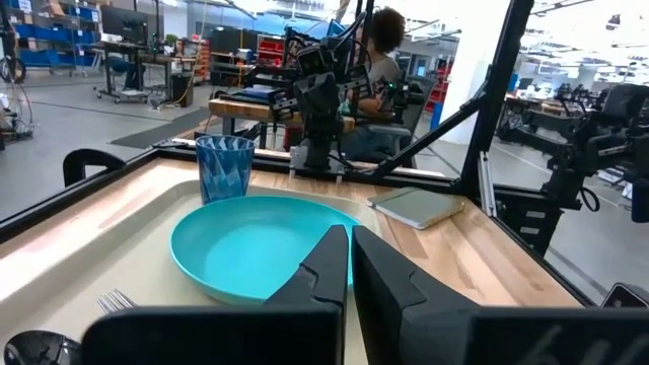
Input: If the image were rotated a full 360 degrees, which side would the cup be on, right or left?
Output: left
Input: If the photo were rotated a quarter turn counterclockwise, would the cup end up nearer the top or bottom?
Output: bottom
